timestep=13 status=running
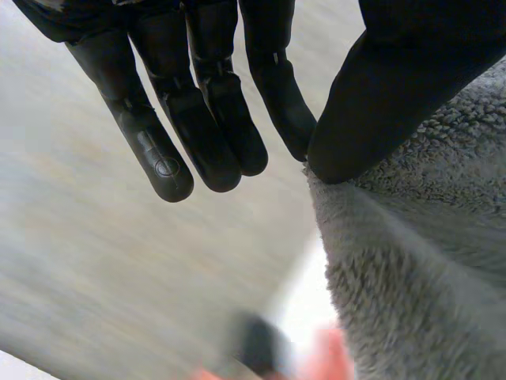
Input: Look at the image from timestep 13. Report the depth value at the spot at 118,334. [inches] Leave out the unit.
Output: 19.7
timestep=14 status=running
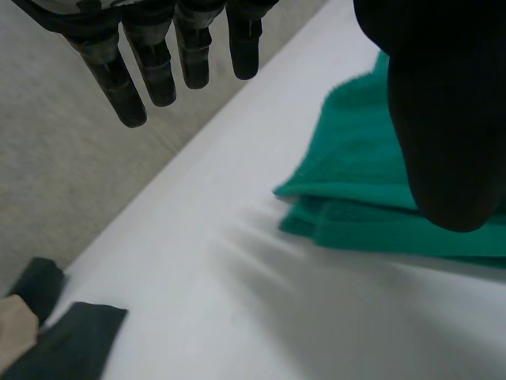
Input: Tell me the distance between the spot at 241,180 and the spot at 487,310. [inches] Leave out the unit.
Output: 10.9
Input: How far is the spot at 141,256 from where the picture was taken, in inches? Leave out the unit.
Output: 16.1
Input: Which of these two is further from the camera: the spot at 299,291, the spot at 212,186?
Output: spot at 212,186
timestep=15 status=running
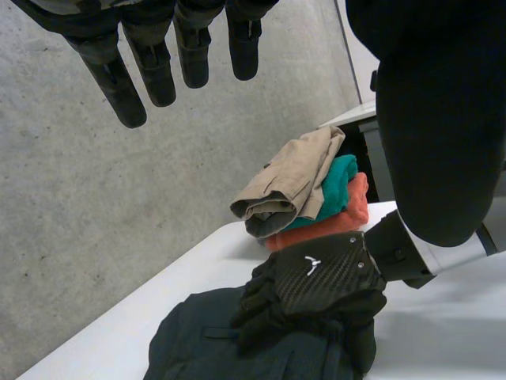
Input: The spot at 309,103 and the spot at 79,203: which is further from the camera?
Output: spot at 309,103
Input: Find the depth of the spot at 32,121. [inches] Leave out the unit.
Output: 24.1
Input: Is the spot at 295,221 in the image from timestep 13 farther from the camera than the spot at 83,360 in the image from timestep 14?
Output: yes
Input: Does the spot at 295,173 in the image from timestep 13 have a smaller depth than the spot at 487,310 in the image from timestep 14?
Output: no
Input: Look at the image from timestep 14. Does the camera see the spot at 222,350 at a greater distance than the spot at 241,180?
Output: no
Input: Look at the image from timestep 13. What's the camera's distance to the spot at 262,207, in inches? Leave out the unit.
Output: 21.1
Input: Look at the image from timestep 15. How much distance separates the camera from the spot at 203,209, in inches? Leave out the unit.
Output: 38.0
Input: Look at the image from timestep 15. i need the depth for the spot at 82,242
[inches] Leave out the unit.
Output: 25.9
